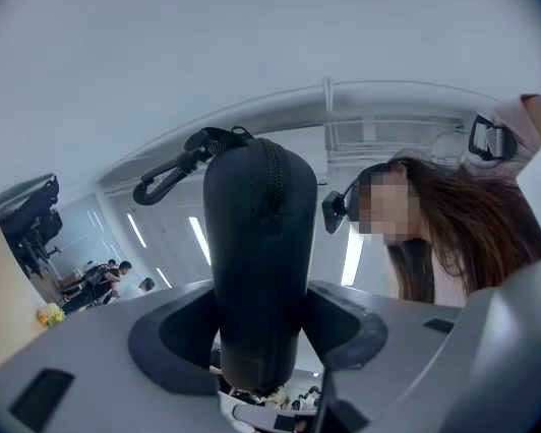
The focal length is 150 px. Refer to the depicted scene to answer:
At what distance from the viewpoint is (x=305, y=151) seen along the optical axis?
1574mm

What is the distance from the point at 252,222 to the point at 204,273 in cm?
531.5

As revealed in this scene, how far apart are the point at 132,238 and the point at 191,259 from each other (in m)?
2.223

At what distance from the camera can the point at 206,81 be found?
510mm

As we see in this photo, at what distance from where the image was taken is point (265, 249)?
77 millimetres

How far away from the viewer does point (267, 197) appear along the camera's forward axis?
2.91 inches

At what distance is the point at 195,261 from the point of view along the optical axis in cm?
447.0

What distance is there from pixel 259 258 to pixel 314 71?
0.896m

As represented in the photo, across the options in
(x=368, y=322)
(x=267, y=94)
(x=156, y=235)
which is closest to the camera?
(x=368, y=322)

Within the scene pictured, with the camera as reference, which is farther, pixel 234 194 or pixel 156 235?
pixel 156 235

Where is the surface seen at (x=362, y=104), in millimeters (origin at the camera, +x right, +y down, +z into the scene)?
(1026, -1200, 1308)

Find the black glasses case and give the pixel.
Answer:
[259,244]

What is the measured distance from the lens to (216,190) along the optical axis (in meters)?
0.073

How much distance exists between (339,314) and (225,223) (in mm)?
75

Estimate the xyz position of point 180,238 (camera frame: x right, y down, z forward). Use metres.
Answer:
(-2.690, 0.690, 4.180)

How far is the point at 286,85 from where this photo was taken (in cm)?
71.0

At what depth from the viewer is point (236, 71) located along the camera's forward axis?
1.601 feet

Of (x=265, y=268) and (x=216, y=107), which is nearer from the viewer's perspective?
(x=265, y=268)
